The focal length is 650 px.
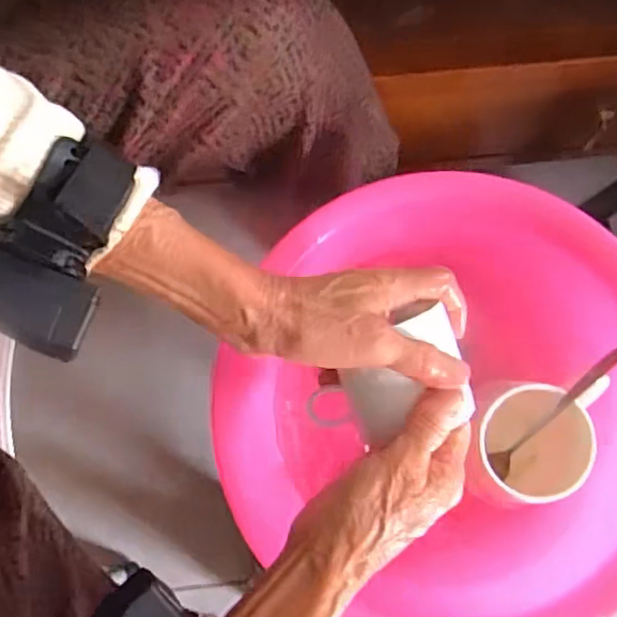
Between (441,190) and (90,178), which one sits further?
(441,190)

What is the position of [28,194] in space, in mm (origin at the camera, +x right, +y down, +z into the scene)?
(-117, -48, 275)

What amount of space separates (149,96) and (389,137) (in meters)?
0.262

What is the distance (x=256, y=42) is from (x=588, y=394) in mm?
308

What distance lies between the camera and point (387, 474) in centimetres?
31.3

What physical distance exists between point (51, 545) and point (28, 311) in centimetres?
20.1

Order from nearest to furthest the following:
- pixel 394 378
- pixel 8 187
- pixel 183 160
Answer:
pixel 8 187
pixel 394 378
pixel 183 160

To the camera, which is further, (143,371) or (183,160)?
(143,371)

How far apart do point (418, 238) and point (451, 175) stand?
0.051m

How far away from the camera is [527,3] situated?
57.2cm

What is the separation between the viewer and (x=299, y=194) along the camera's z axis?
550 mm

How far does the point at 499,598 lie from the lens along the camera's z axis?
1.351ft

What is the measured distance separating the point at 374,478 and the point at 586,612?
0.621 ft

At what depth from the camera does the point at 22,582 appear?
37.4 cm

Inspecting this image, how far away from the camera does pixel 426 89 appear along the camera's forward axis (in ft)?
1.907

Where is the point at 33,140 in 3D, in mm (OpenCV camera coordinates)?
(-113, -69, 271)

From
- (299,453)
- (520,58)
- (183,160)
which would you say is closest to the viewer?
(183,160)

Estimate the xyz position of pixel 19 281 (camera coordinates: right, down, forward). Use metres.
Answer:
(-0.122, -0.011, 0.280)

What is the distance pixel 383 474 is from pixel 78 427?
0.567m

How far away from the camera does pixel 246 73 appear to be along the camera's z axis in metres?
0.390

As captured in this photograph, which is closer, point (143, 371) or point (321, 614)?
point (321, 614)

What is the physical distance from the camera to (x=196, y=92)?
387mm

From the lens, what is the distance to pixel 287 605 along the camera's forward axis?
30.1 centimetres
